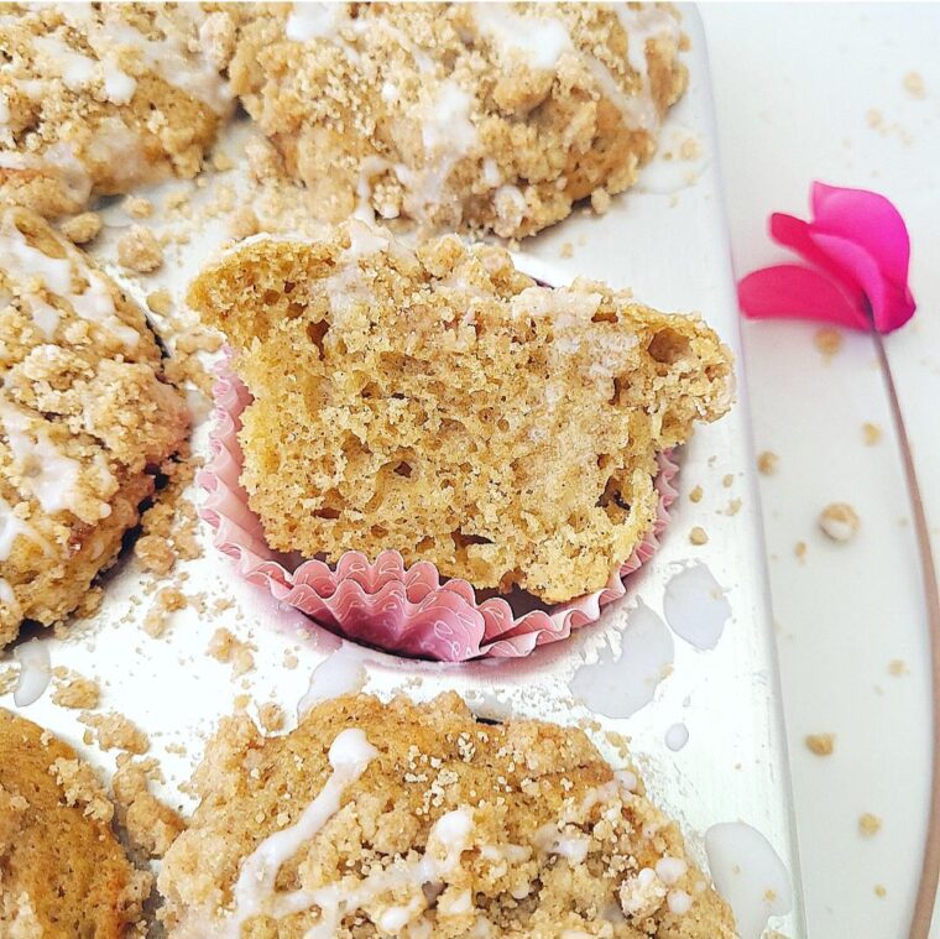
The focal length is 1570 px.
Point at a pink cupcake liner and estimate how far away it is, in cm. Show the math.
Pixel: (386, 579)
Endpoints: (200, 512), (594, 620)
Size in the image = √((594 - 200)² + (620 - 512)²) = 409 px
Real size ≈ 5.5 cm
Distance from the camera = focal length × real size / size in the image = 1570 × 5.5 / 409 = 21.1 cm
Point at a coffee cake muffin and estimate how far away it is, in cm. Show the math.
Pixel: (453, 406)
Endpoints: (193, 306), (679, 443)
Size in the image = √((679 - 193)² + (443 - 306)²) = 505 px
Real size ≈ 6.7 cm
Distance from the camera = focal length × real size / size in the image = 1570 × 6.7 / 505 = 20.8 cm
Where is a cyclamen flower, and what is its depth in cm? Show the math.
Pixel: (837, 264)
Endpoints: (739, 297), (909, 241)
Size in the image = √((909 - 739)² + (297 - 241)²) = 179 px
Real size ≈ 3.0 cm
Distance from the camera = focal length × real size / size in the image = 1570 × 3.0 / 179 = 26.3 cm
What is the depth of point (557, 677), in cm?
21.3
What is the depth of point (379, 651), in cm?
21.8
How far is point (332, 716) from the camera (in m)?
0.203
